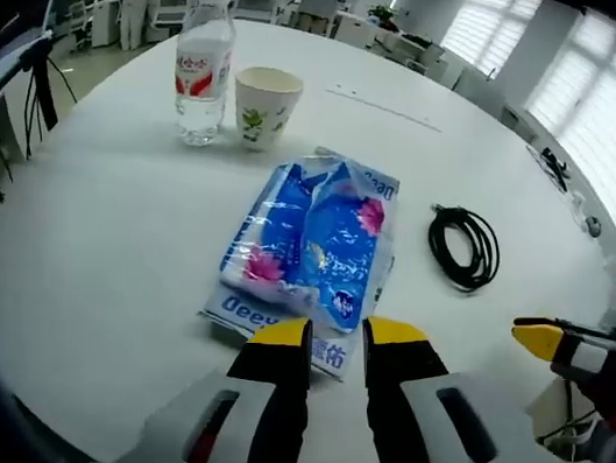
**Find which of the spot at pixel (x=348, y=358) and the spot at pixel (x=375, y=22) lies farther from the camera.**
The spot at pixel (x=375, y=22).

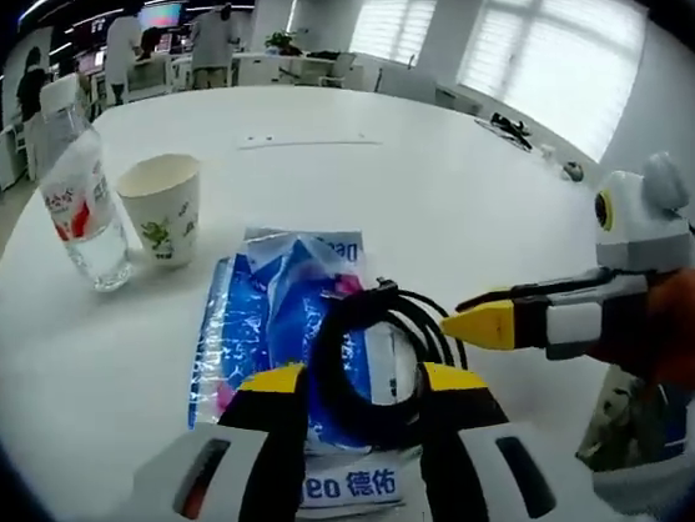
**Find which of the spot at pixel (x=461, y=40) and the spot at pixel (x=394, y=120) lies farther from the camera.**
The spot at pixel (x=461, y=40).

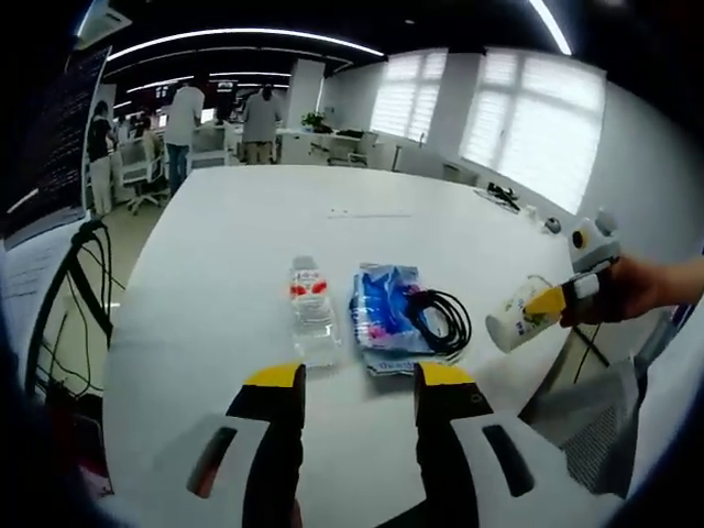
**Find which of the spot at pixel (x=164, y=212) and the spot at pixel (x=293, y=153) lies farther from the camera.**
The spot at pixel (x=293, y=153).

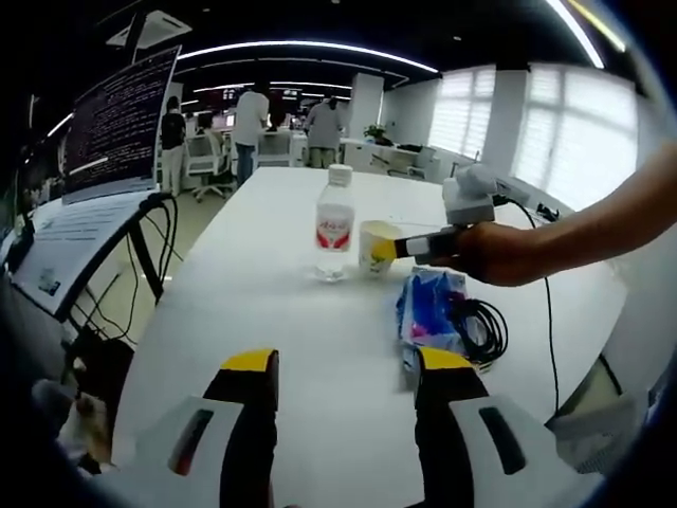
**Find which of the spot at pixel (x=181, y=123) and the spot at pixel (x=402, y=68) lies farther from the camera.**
The spot at pixel (x=402, y=68).

